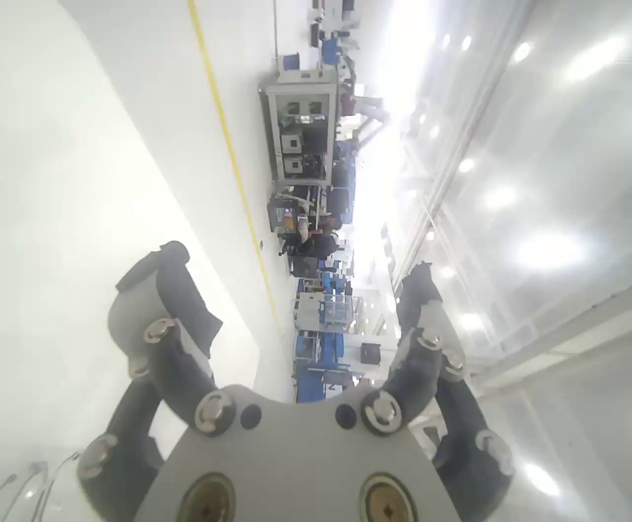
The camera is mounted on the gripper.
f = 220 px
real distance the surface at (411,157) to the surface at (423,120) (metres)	0.82
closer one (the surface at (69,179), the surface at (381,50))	surface at (69,179)
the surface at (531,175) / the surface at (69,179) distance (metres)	4.26
